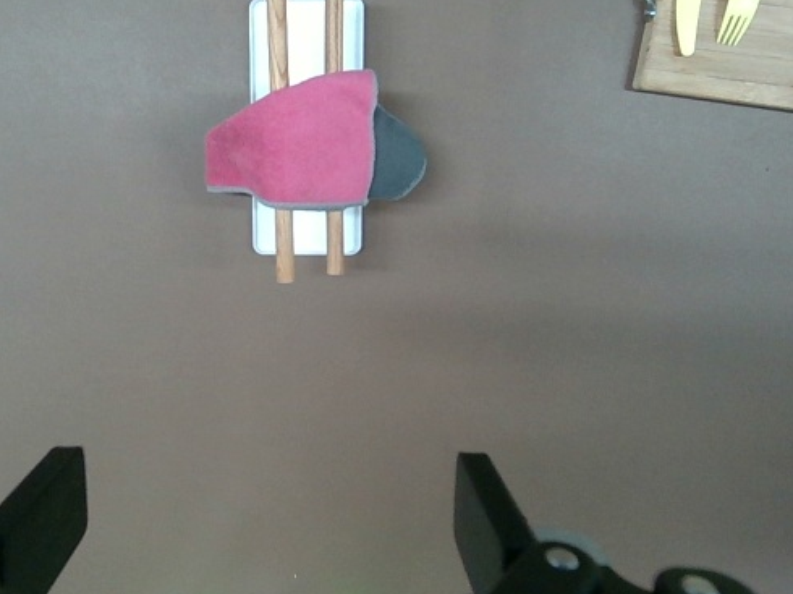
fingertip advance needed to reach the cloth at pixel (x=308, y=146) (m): 0.318
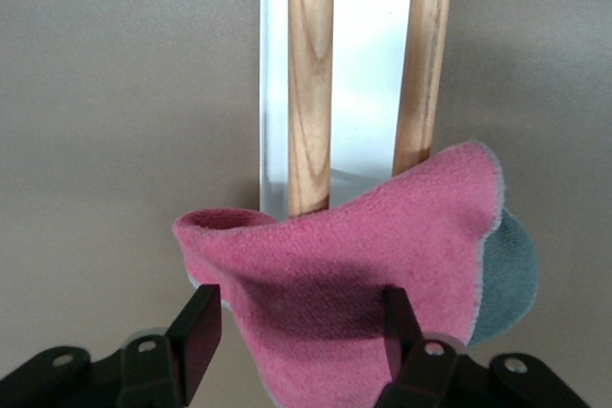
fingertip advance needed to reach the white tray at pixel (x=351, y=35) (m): 0.105
